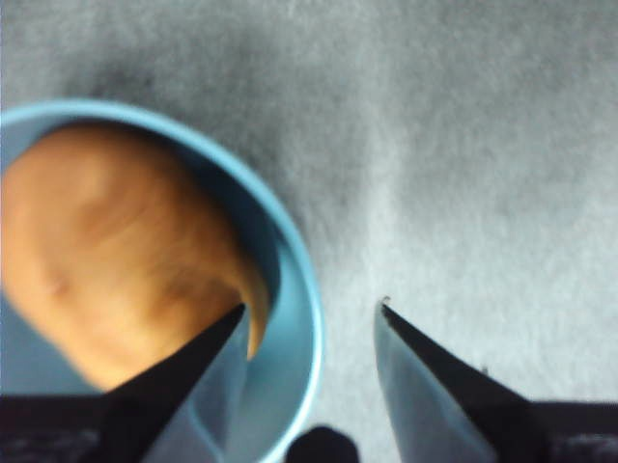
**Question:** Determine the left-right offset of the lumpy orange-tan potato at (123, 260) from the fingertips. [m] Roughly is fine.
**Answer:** left 0.05

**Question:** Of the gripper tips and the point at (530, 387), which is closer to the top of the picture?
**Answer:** the gripper tips

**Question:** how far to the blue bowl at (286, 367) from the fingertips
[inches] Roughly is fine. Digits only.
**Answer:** 1

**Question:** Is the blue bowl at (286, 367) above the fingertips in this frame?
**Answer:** no

